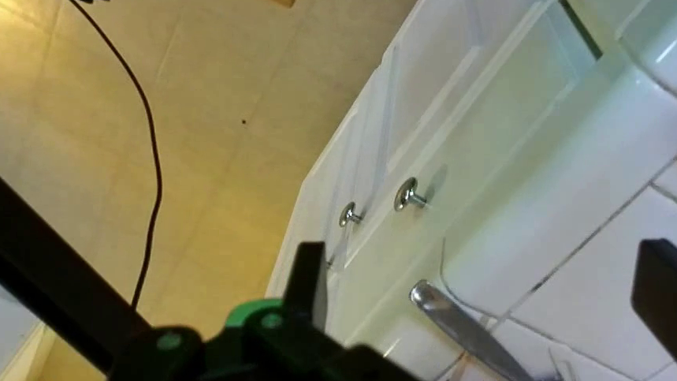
How far does the camera sit from the metal utensil near [468, 331], in inches? Spell it out.
thirteen inches
distance camera point [310, 99]
Report lengths in inches. Spell it out.
fifty inches
Need to know how much deeper point [273, 215] is than point [644, 1]. Report lengths in inches. Spell it out.
forty-six inches
How far is point [511, 117] to the metal utensil near [468, 331], in inches? Spell it out.
six inches
If you measured from the camera, would point [372, 184] or point [306, 194] be closer?
point [372, 184]
